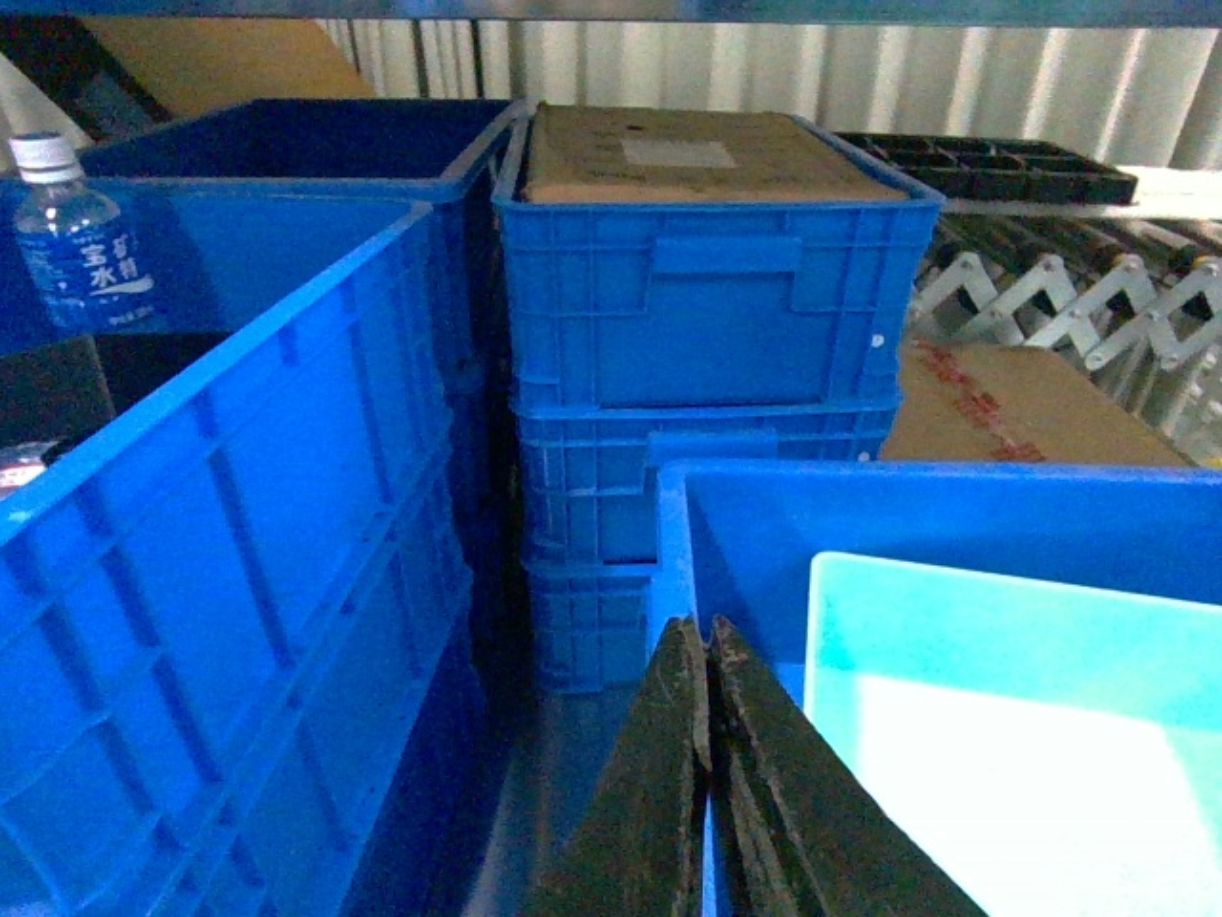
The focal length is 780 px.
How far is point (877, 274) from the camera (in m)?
0.577
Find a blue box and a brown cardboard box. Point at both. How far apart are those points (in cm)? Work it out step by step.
Blue box: pixel (642, 304), depth ≈ 56.6 cm
Brown cardboard box: pixel (592, 153), depth ≈ 67.2 cm
Difference in the image plane ≈ 16.0 cm
Depth difference = 67.2 - 56.6 = 10.6 cm
Distance = √(difference in the image plane² + depth difference²) = √(16.0² + 10.6²) = 19.2 cm
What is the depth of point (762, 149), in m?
0.727
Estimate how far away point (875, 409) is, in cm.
62.6
